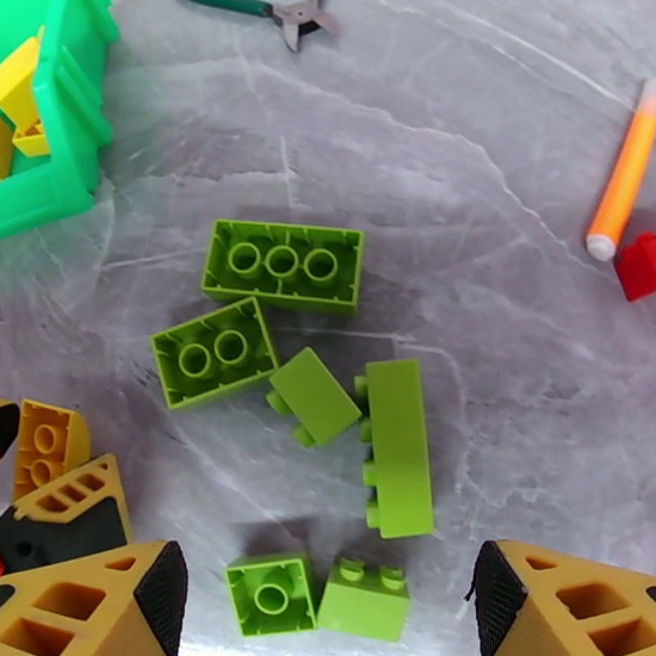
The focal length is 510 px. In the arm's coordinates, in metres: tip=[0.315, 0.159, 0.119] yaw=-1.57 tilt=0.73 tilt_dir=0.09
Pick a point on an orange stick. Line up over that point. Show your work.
Orange stick: pixel (627, 179)
Going straight down, the gripper lands at: (355, 504)
Error right in the picture ≈ 0.139 m
Error up in the picture ≈ 0.141 m
Picture right, in the arm's axes = (cos(yaw), sin(yaw)) = (cos(-1.57), sin(-1.57)) = (0.001, -1.000)
Picture up, in the arm's axes = (-sin(yaw), cos(yaw)) = (1.000, 0.001)
Move = error right × picture right + error up × picture up = 0.139 × (0.001, -1.000) + 0.141 × (1.000, 0.001) = (0.141, -0.139) m
New position = tip + move = (0.315, 0.159) + (0.141, -0.139) = (0.456, 0.020) m
Distance to move = √(0.141² + (-0.139)²) = 0.198 m
Lined up already (within 0.02 m)? 0.198 ≥ 0.02, so no
